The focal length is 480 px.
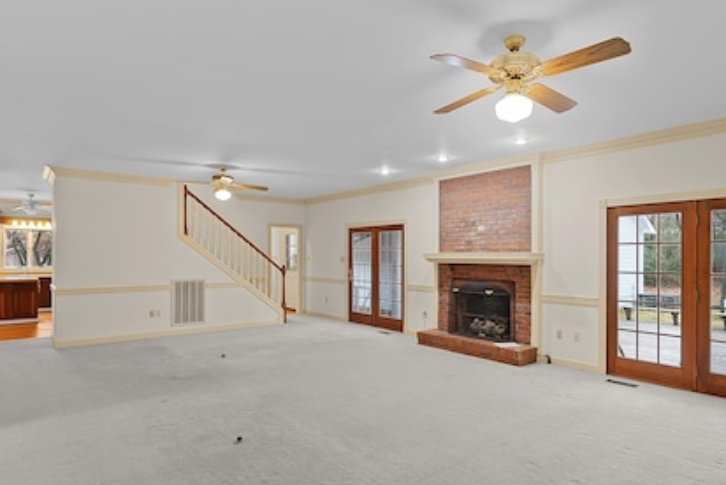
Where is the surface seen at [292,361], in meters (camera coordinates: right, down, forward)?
(-0.88, 1.52, 6.13)

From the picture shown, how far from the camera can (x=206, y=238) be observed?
9461mm

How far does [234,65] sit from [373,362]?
3.85 m

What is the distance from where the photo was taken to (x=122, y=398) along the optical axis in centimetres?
466

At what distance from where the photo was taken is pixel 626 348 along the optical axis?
5.24 m

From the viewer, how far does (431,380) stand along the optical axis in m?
5.10

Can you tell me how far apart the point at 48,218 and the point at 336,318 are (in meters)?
7.56

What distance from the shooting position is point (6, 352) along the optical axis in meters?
6.93

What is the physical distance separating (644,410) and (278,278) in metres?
7.97

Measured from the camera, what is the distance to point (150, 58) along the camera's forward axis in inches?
132

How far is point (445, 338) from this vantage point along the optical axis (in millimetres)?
6808

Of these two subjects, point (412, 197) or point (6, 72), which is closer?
point (6, 72)

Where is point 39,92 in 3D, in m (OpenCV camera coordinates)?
(-2.58, -1.19, 4.08)

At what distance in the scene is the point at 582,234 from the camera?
5.67 meters

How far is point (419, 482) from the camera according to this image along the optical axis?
281 centimetres

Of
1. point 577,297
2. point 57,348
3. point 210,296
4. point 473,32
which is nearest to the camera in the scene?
point 473,32

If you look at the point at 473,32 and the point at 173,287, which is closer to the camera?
the point at 473,32

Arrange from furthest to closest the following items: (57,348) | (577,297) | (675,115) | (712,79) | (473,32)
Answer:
1. (57,348)
2. (577,297)
3. (675,115)
4. (712,79)
5. (473,32)

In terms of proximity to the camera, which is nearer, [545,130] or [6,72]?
[6,72]

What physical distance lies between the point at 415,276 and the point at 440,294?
0.78m

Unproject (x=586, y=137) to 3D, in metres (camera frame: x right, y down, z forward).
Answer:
(2.47, -1.14, 5.23)

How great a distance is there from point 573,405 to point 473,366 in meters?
1.61

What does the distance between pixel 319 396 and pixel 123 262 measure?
4.92 m
